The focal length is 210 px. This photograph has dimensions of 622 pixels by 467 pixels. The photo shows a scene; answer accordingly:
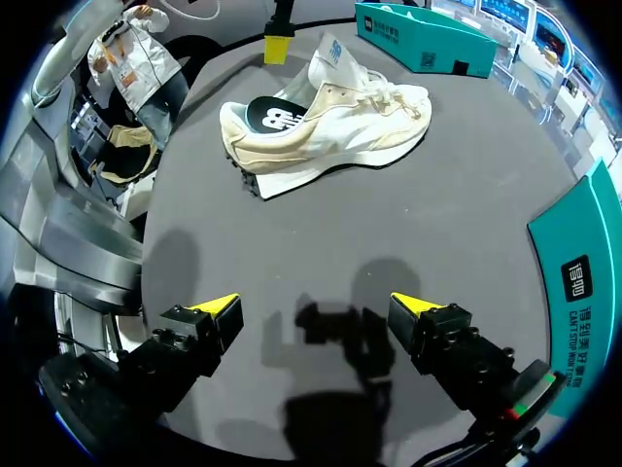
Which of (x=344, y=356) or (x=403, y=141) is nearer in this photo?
(x=344, y=356)

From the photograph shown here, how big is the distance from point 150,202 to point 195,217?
158mm

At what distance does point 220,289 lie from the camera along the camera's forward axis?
22.5 cm

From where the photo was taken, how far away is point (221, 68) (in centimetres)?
53.2

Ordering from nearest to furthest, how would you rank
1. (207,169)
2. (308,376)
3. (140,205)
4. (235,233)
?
(308,376), (235,233), (207,169), (140,205)

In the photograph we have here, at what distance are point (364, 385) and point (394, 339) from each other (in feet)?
0.195

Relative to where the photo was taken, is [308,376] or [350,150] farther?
[350,150]

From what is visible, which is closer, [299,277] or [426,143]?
[299,277]

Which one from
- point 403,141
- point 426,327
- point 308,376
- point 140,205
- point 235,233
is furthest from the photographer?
point 140,205

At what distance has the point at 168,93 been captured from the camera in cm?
71.5

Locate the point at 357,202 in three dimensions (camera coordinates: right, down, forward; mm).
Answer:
(49, -25, 241)

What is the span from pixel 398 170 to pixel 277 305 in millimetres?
221

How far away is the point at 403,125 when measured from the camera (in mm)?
215

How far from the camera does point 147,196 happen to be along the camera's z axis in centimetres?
64.1

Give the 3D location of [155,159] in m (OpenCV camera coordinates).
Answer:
(-1.183, -0.481, 1.136)

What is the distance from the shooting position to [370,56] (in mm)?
396

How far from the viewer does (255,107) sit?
0.646 ft

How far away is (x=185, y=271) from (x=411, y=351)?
0.282 meters

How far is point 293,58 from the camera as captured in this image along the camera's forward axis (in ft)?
1.454

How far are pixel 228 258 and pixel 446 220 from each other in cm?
27.2

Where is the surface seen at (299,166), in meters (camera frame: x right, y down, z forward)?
(-0.018, -0.067, 0.235)

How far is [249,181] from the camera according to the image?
27.5 cm

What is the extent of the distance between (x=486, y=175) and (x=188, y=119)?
25.34 inches
